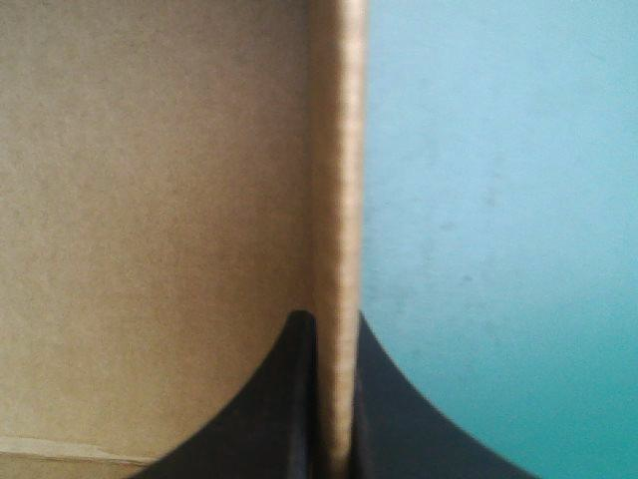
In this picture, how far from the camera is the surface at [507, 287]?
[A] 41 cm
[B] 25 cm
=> B
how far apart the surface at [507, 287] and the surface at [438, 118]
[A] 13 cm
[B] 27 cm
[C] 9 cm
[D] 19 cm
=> C
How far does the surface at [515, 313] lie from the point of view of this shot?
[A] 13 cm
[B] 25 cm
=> B
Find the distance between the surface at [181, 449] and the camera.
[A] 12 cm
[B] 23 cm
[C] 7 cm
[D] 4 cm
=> C
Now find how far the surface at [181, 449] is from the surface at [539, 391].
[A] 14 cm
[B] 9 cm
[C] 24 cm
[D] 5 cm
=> C
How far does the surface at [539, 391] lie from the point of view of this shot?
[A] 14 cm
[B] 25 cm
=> B
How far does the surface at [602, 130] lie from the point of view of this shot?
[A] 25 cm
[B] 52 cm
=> A
